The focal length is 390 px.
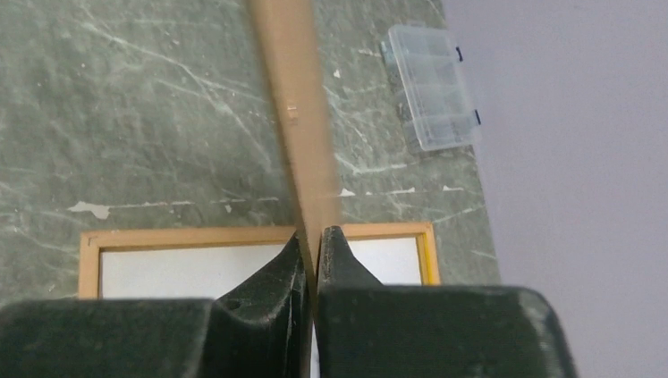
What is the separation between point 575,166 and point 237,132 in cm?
47.2

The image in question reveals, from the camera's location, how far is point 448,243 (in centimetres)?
61.0

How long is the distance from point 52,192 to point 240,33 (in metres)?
0.286

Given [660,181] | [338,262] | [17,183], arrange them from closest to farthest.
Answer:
[338,262] → [17,183] → [660,181]

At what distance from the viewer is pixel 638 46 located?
0.480 meters

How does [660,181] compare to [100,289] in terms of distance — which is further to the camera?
[660,181]

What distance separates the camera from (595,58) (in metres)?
0.523

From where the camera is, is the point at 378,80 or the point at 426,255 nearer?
the point at 426,255

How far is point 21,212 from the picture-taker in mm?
347

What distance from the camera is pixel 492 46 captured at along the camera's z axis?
657 mm

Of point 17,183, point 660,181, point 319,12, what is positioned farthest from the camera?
point 319,12

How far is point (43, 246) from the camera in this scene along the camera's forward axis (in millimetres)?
350

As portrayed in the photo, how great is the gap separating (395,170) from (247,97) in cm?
24.1

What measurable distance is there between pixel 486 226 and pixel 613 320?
0.718ft

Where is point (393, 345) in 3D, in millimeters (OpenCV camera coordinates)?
(5, 12, 31)

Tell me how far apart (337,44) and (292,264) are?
0.537 m

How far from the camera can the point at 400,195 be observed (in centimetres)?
58.0

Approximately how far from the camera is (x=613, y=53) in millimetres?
505

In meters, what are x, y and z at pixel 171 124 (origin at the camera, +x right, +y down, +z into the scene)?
(-0.181, -0.072, 0.431)

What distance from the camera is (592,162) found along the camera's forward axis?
0.530 metres

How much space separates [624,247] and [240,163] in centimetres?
50.5

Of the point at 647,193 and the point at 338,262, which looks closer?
the point at 338,262

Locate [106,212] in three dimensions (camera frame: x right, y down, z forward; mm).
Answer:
(-223, 23, 381)
